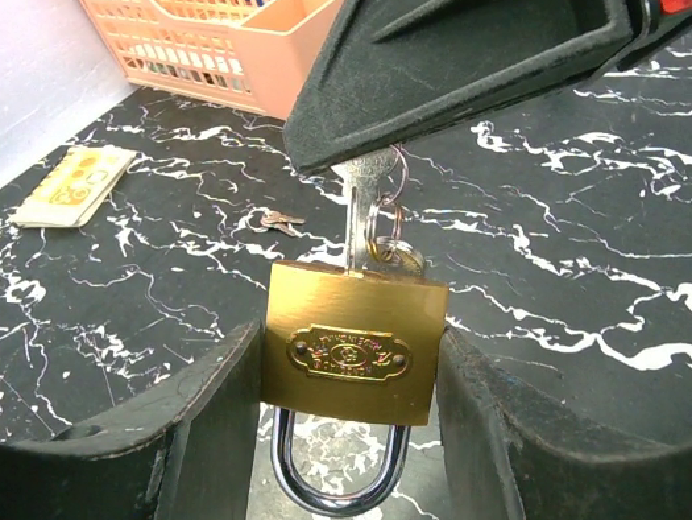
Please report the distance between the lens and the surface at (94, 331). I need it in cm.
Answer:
About 36.4cm.
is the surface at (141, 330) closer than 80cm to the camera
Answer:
Yes.
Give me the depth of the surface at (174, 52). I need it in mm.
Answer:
Depth: 533mm.
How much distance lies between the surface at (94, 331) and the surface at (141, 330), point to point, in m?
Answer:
The distance is about 0.039m.
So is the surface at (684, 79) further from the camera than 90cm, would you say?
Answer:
No.
